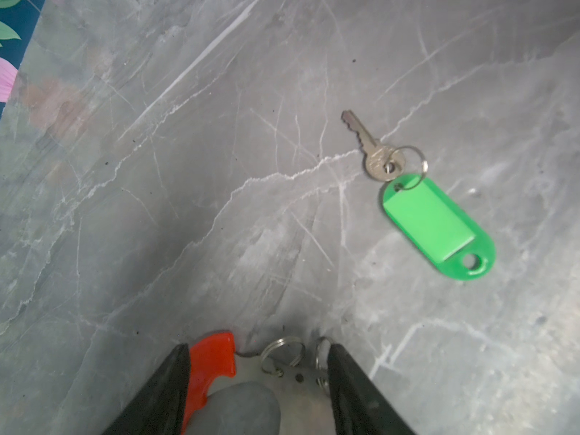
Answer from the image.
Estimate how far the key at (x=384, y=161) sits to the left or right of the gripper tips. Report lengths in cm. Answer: right by 5.9 centimeters
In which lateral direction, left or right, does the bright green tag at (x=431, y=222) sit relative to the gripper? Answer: right
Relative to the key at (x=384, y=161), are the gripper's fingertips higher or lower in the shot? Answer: lower
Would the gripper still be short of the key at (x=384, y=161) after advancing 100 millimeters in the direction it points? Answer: no
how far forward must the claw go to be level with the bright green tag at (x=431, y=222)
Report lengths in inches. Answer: 1.2 inches
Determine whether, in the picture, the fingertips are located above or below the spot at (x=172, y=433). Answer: above
